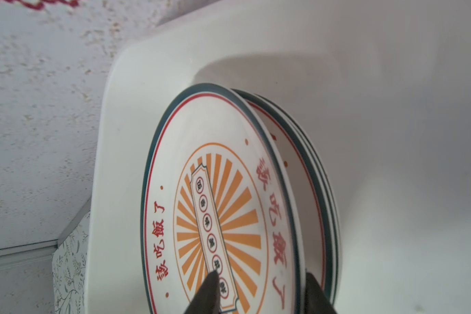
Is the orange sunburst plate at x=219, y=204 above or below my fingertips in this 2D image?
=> above
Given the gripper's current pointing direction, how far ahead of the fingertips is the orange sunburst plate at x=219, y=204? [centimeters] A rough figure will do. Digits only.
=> 7
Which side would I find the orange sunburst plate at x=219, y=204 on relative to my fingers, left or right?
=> left
